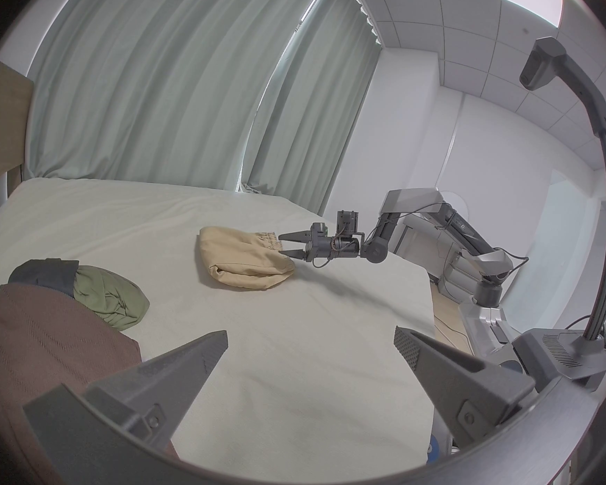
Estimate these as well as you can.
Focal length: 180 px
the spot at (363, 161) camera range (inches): 82.0
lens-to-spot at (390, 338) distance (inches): 14.5
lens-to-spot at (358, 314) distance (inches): 16.9
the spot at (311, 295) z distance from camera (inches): 17.4
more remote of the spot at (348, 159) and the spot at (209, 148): spot at (348, 159)
